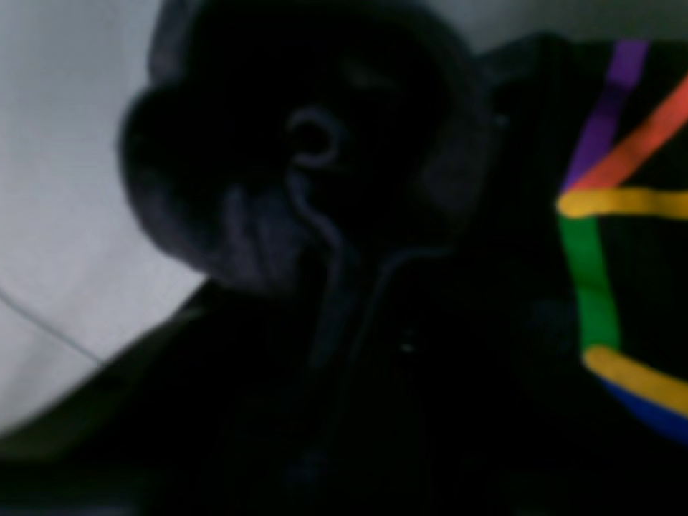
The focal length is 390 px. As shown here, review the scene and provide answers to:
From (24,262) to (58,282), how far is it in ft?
0.076

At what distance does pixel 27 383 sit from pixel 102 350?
59 mm

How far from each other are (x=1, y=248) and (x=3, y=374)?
7.1 centimetres

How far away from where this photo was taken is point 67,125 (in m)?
0.178

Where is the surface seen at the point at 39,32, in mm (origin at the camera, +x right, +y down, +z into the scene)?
(-139, -103, 173)

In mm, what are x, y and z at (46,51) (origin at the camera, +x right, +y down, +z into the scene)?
(-137, -95, 174)

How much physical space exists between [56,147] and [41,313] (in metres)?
0.084

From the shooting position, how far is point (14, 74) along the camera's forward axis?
0.180 metres

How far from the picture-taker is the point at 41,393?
20.2 centimetres

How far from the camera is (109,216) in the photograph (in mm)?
178

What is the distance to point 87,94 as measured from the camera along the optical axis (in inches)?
6.80

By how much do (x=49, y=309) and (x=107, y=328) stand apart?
0.036 m

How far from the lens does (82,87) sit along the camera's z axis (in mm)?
173

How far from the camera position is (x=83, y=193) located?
180 mm

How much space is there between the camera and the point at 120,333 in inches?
7.26

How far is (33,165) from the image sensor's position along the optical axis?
185mm

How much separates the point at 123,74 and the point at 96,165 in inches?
1.68

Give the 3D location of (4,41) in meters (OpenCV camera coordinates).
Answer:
(-0.161, -0.102, 0.178)
